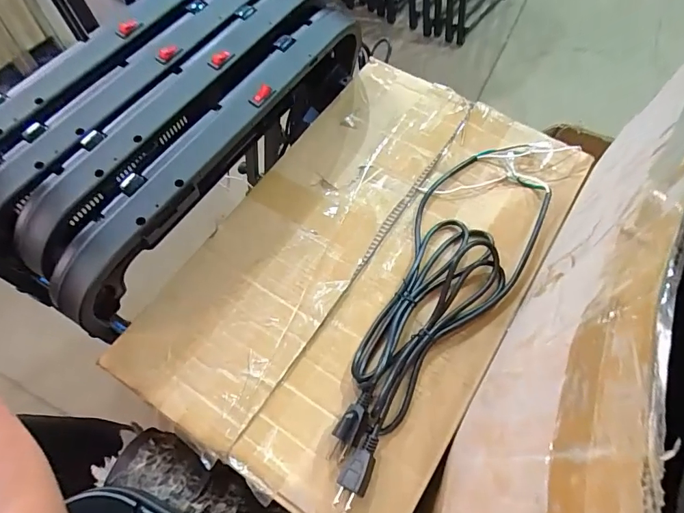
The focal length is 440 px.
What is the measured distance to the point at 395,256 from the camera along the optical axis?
521mm

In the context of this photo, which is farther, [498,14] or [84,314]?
[498,14]

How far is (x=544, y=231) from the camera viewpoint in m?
0.533

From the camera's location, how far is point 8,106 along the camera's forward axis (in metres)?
0.457

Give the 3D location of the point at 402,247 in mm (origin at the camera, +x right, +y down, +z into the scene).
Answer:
(72, -11, 525)

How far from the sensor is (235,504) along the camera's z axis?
461 mm

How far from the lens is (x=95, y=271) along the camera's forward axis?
0.399 meters

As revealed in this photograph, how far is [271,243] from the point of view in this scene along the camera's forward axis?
20.36 inches

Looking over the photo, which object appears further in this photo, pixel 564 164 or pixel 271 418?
pixel 564 164

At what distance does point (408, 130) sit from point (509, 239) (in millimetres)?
196

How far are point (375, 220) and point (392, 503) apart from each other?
303mm

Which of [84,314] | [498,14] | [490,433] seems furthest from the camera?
[498,14]

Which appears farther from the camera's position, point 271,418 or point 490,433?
point 271,418

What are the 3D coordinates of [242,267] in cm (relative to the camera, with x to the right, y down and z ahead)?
(-11.4, 1.2, 50.3)

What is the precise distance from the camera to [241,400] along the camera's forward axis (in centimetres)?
43.5

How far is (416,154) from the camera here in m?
0.572

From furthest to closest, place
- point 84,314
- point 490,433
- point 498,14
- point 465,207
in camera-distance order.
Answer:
1. point 498,14
2. point 465,207
3. point 84,314
4. point 490,433

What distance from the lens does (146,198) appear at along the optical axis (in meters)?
0.409

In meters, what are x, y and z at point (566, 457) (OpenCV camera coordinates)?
(0.109, 0.098, 0.213)

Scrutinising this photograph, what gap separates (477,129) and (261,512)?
1.734 ft

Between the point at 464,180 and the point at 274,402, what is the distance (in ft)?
1.162

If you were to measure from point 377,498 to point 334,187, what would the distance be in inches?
13.73

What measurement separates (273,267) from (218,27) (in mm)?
291
